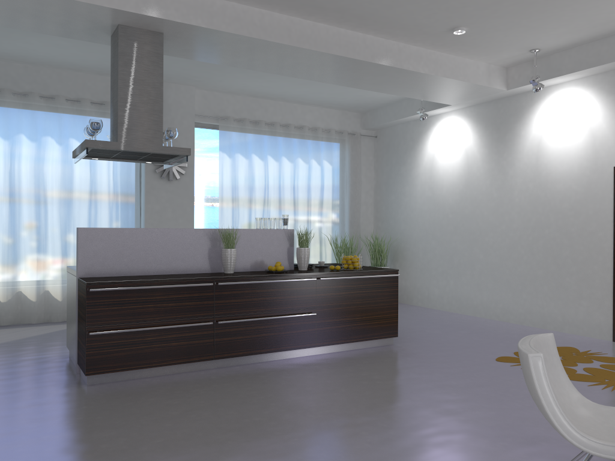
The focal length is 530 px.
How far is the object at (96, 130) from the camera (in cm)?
501.3
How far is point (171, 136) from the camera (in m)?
5.362
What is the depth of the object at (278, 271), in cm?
550.6
